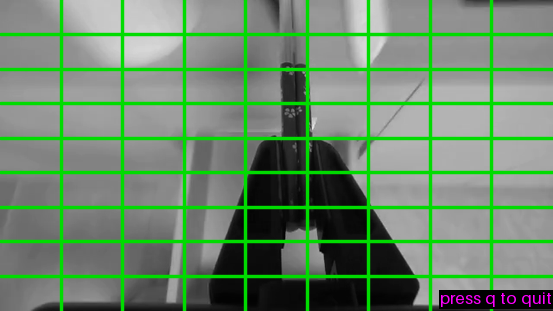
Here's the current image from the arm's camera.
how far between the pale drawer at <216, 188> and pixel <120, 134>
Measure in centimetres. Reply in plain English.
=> About 23.8 centimeters.
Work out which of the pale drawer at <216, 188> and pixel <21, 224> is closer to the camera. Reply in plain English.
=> Pretty sure it's the pale drawer at <216, 188>.
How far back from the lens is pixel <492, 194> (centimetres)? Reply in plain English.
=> Roughly 98.3 centimeters from the viewpoint.
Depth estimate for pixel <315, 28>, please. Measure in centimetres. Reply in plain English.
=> I'd estimate 32.9 centimeters.
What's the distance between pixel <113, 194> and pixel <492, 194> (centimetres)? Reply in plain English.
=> Just about 138.0 centimeters.
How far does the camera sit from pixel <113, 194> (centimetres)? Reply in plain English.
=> Looks like 106.8 centimeters.
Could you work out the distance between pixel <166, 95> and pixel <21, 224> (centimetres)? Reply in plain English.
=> It's about 110.6 centimeters.
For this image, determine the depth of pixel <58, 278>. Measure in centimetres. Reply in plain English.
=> It's roughly 101.6 centimeters from the lens.
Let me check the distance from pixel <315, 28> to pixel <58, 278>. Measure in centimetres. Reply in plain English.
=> I get 123.4 centimeters.
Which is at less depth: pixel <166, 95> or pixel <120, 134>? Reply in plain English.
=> Pixel <166, 95>, I think.
